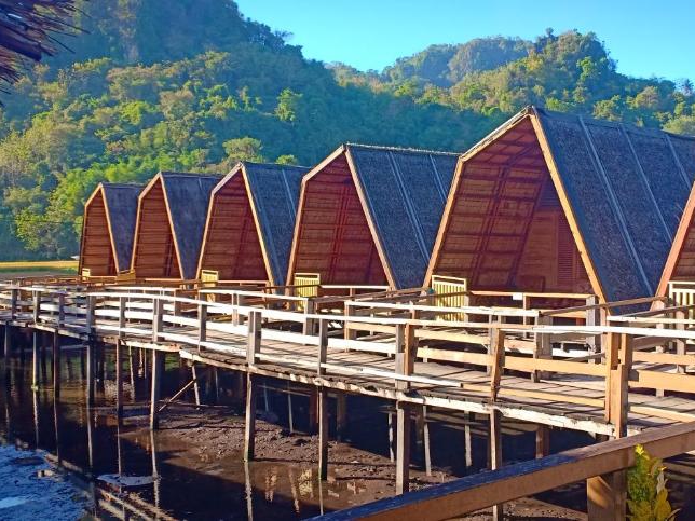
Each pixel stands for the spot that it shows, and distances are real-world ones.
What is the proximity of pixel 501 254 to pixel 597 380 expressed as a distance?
271 inches

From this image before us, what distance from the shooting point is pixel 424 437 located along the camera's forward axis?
1450cm

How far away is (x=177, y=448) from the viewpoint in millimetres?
16046

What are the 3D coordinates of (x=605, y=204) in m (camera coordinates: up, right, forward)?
(0.98, 4.51, 14.62)

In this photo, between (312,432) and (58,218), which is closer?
(312,432)

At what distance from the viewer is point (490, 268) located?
17905 mm

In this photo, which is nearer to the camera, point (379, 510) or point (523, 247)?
point (379, 510)

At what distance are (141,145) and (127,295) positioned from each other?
162 ft

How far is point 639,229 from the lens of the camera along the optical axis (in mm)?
14820

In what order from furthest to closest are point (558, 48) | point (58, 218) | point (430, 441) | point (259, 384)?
point (558, 48), point (58, 218), point (259, 384), point (430, 441)

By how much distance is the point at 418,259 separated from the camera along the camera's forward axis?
18.5 meters

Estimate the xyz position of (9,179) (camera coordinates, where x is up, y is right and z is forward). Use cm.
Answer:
(574, -2395, 6181)

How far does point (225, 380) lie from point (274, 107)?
2048 inches

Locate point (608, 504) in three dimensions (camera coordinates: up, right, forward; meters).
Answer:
(-0.96, 1.02, 3.30)

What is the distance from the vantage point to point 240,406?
1979 centimetres

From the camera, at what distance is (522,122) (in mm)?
14773

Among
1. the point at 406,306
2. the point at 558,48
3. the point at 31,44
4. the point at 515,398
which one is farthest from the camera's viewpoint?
the point at 558,48

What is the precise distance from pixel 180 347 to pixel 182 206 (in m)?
10.8

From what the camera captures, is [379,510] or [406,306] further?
[406,306]

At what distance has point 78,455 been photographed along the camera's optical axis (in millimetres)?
16181

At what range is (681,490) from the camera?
1250 cm

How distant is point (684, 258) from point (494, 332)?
5325 mm

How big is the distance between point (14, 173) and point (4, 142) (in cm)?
883
